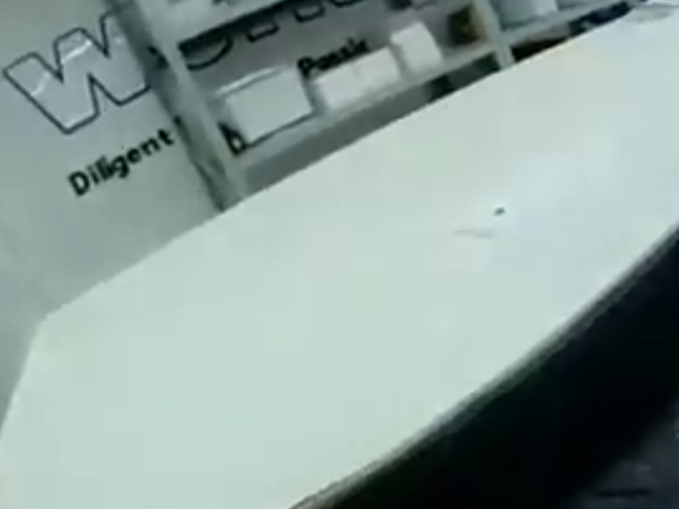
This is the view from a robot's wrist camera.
Question: Which one is less deep in the scene, the white table at (429, 287) or the spot at pixel (39, 3)?
Answer: The white table at (429, 287).

Question: how far between the spot at pixel (609, 117) and the white table at (429, 287)
A rough figure will do.
Answer: ~36 centimetres.

Question: Not the pixel distance, the real one: how far is the spot at pixel (649, 122) from the spot at pixel (568, 234)? A rough figure will do.
Answer: ~25 centimetres.

Question: Tell which is farther away: the spot at pixel (568, 234) or the spot at pixel (649, 122).
Answer: The spot at pixel (649, 122).

Question: What distance separates the spot at pixel (404, 54) from the camera? A rough figure will do.
Answer: ~255 centimetres.

